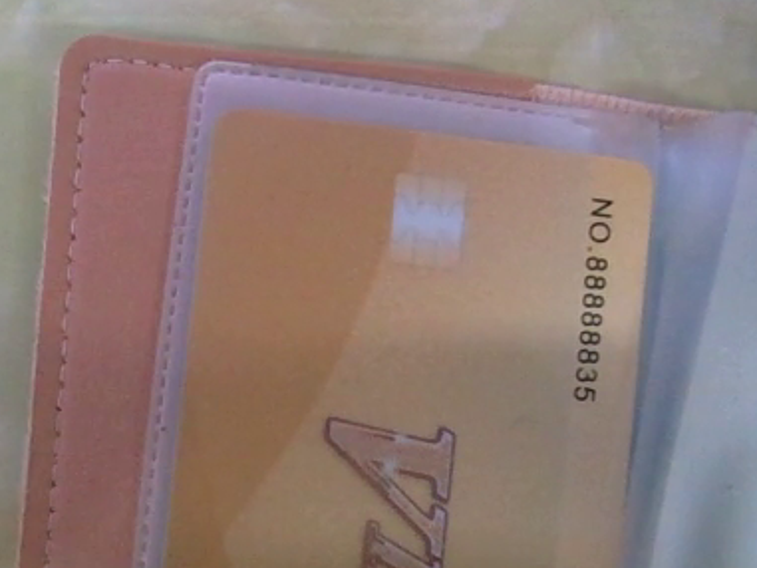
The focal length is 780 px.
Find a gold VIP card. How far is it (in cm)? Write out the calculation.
Pixel: (396, 531)
Edges: (174, 463), (622, 517)
Size in pixels = √((622 - 174)² + (517 - 463)²) = 451 px
Real size ≈ 5.5 cm
Depth = focal length × real size / size in pixels = 780 × 5.5 / 451 = 9.5 cm
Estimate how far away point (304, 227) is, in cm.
9.5
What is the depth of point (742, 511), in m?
0.10
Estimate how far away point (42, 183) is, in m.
0.10
